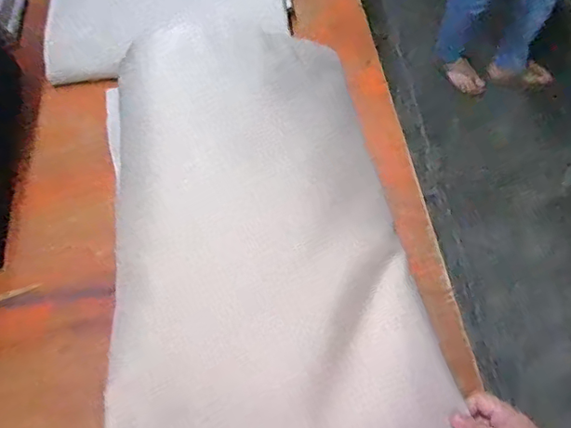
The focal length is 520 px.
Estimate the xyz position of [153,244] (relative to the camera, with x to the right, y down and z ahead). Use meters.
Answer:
(-0.155, 0.036, 0.643)

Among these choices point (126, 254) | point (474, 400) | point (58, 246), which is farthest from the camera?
point (58, 246)

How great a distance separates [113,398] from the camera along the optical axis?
589 millimetres

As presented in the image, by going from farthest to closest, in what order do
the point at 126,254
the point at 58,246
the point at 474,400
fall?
the point at 58,246, the point at 126,254, the point at 474,400

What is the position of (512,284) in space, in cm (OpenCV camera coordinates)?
(68.6, 21.3, 153.4)

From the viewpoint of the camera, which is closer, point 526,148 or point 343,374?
point 343,374

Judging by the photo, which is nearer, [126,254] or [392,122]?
[126,254]

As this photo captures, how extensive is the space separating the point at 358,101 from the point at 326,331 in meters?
0.38

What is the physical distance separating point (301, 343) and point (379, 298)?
10.4cm

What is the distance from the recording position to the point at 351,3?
0.92m

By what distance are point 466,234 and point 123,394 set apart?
4.119ft

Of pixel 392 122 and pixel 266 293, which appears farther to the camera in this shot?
pixel 392 122

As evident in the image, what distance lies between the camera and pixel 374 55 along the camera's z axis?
2.767ft

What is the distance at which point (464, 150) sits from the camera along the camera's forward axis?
5.966 ft

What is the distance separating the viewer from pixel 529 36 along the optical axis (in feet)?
5.35

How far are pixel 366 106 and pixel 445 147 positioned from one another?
1142 mm

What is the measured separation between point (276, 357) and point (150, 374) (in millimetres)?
140

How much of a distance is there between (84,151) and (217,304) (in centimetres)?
35.4

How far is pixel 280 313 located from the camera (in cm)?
61.5

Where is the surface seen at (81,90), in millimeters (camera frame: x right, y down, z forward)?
(-322, -198, 860)

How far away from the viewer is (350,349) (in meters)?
0.59

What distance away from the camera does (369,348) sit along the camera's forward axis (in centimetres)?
59.3

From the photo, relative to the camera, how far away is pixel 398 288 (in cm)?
60.5
